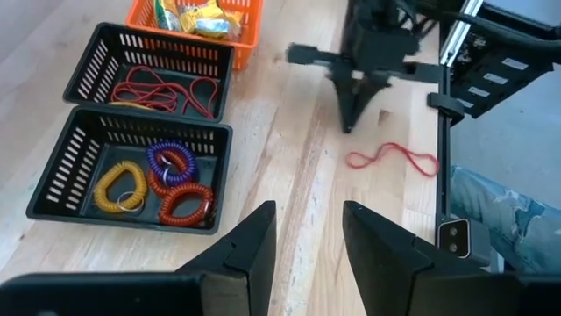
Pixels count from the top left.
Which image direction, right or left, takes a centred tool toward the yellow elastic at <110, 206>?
Left.

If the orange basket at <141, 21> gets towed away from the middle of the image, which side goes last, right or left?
Right.

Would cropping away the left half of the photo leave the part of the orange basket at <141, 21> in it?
No.

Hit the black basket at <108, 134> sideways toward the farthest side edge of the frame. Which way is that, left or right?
Right.

